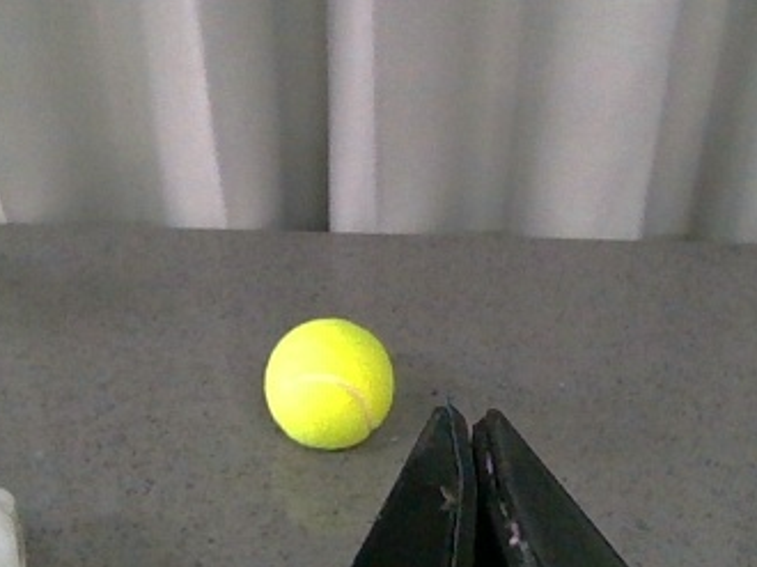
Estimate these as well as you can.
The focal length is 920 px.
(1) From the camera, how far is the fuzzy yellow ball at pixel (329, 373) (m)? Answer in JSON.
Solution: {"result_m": 0.451}
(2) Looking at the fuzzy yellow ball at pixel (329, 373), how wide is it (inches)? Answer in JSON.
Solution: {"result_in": 2.6}
